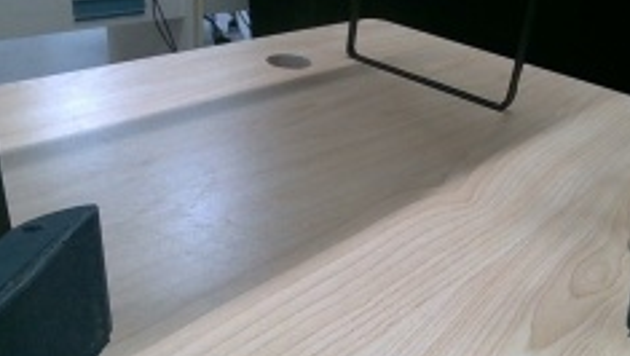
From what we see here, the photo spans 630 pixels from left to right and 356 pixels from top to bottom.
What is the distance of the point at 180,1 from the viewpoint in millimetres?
1887

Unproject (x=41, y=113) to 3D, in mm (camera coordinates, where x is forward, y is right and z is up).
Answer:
(510, -241, 57)

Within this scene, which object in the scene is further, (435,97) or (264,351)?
(435,97)

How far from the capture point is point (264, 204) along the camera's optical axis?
408mm

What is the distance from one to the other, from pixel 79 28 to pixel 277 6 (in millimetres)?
585

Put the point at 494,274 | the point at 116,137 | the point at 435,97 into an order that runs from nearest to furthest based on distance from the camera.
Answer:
the point at 494,274, the point at 116,137, the point at 435,97

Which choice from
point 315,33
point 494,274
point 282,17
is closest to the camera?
point 494,274

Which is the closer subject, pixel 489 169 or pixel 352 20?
pixel 489 169

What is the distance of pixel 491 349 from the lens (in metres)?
0.300

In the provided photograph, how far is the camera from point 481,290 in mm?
343

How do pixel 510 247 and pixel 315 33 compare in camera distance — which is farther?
pixel 315 33

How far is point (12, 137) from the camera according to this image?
1.521 feet

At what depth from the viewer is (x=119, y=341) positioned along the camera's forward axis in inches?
11.10

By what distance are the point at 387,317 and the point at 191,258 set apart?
0.121 metres

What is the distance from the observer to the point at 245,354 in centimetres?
28.2

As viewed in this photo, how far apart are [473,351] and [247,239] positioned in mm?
151

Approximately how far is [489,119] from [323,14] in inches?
44.00

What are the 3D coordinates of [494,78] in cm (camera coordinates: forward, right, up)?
(70.9, 21.6, 11.9)

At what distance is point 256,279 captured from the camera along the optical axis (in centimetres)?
33.5

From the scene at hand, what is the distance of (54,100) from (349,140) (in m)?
0.277

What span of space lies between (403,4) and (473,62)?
26.44 inches

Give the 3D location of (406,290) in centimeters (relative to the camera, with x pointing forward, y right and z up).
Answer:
(33.7, 5.3, -6.5)

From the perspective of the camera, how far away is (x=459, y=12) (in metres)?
1.270
